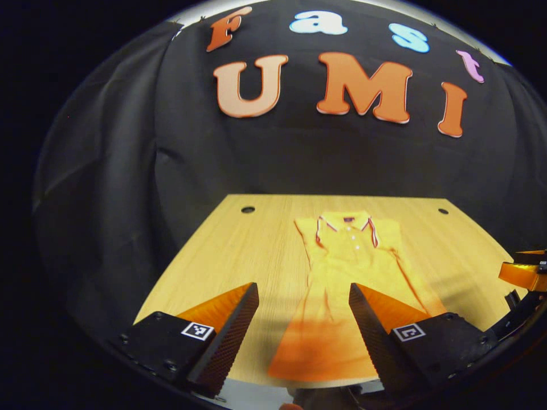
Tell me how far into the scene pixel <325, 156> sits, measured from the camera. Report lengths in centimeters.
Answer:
About 67.1 cm.
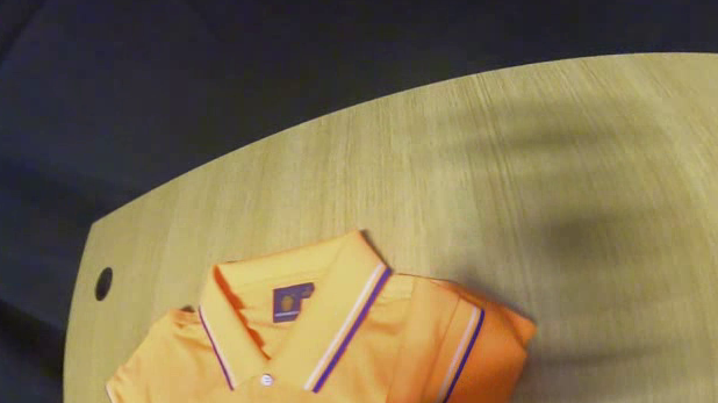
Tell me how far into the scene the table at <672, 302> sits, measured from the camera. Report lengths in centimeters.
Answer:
About 15.3 cm.
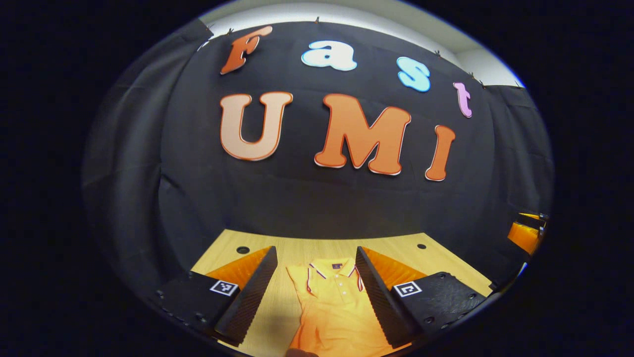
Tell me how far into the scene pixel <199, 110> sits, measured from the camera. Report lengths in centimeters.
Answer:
About 48.1 cm.
